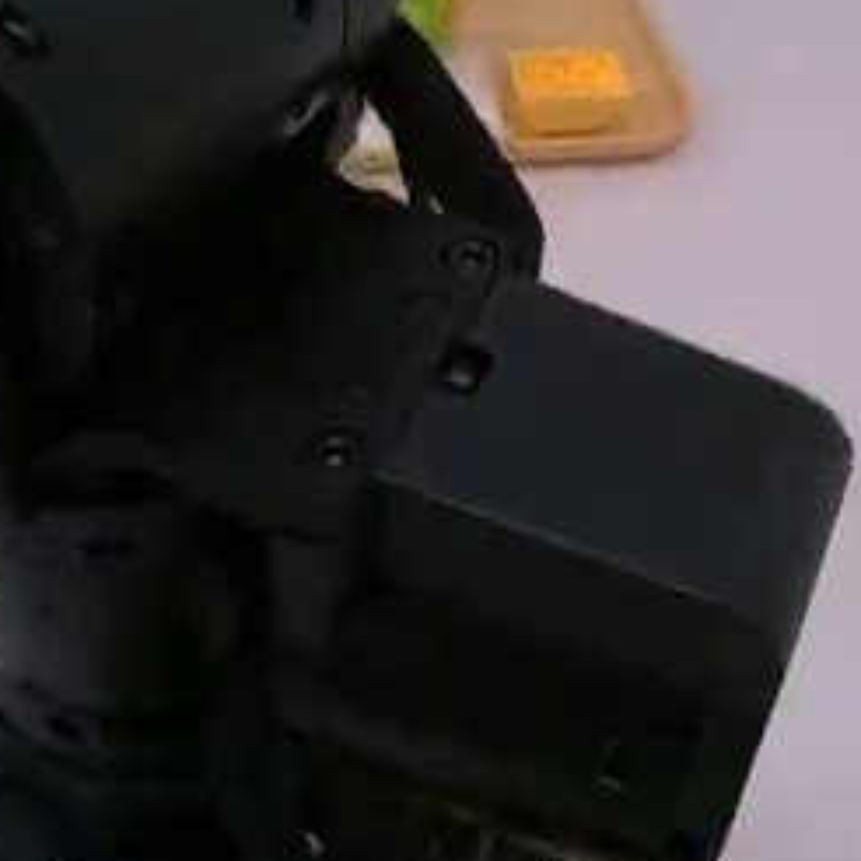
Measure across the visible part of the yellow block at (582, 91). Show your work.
True size ≈ 5.3 cm
Edge pixels: (505, 91), (631, 91)
Size in pixels = 631 − 505 = 126 px
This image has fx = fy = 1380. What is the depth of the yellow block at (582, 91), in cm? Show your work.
Depth = focal length × true size ÷ size in pixels = 1380 × 5.3 ÷ 126 = 58.0 cm
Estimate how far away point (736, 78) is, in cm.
63.9
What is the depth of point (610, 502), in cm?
15.1
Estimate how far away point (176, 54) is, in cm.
13.4
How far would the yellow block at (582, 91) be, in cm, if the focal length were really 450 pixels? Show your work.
Depth = focal length × true size ÷ size in pixels = 450 × 5.3 ÷ 126 = 18.9 cm
